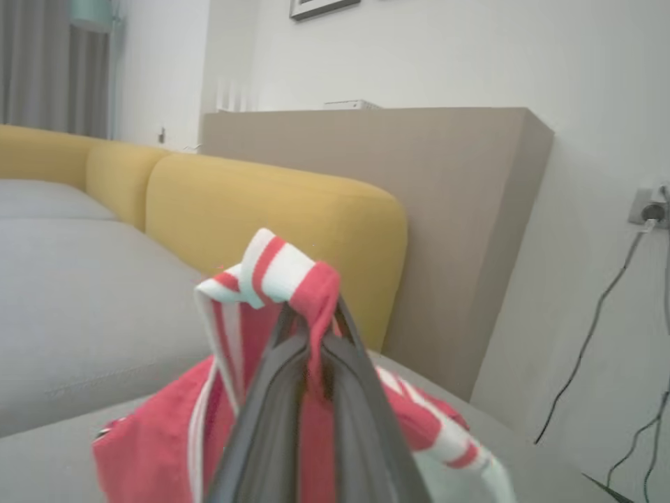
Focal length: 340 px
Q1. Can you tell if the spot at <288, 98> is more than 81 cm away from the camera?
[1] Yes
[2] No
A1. 1

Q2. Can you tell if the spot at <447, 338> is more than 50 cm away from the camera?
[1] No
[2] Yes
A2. 2

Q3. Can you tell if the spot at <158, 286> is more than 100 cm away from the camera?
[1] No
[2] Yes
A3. 1

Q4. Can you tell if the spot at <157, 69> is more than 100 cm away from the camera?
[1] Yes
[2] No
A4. 1

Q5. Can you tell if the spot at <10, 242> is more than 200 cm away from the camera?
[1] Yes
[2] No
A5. 2

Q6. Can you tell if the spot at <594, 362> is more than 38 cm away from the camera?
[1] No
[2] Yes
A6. 2

